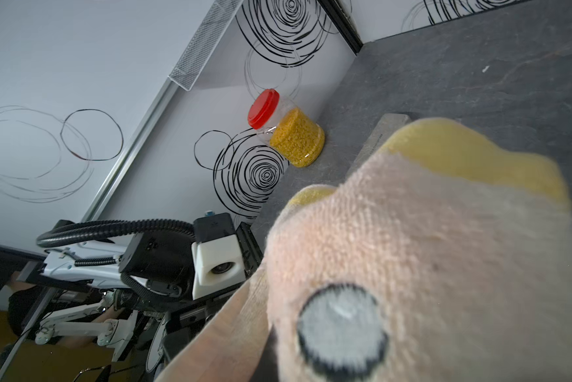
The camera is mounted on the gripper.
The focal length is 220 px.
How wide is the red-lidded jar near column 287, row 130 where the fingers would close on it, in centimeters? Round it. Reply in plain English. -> Side to side, the width of the red-lidded jar near column 287, row 130 is about 12 centimeters.
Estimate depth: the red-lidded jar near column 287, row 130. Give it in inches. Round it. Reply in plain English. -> Looking through the camera, the red-lidded jar near column 287, row 130 is about 23 inches away.
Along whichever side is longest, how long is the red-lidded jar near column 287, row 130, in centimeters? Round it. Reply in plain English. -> The overall length of the red-lidded jar near column 287, row 130 works out to 22 centimeters.
